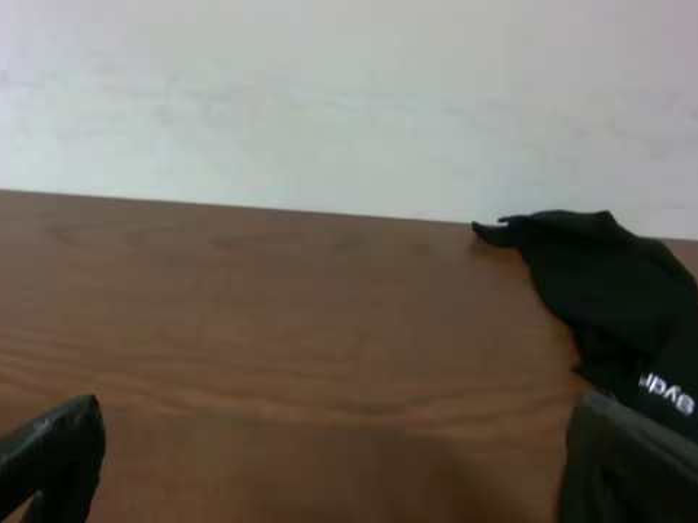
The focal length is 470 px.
Now find how far the surface at (233, 487) is from the surface at (595, 371). Roughly is fine. -> They're about 0.29 m apart.
Now find how far the surface at (390, 305) is from the surface at (343, 64). Roughly is fine. -> They're about 0.28 m apart.
Now find how far the surface at (125, 484) is from the surface at (279, 209). Roughly is fine. -> They're about 0.40 m apart.
how far away is the surface at (343, 64) from the camera in this shot
Roughly is fine. -> 0.53 m from the camera.
Of the surface at (279, 209) and the surface at (125, 484), which is a longer way from the camera? -> It's the surface at (279, 209).
Which is the more faraway one, the surface at (233, 487) or the surface at (390, 305)? -> The surface at (390, 305) is farther.
the surface at (595, 371) further than 0.2 m from cam
(Y/N) -> Y
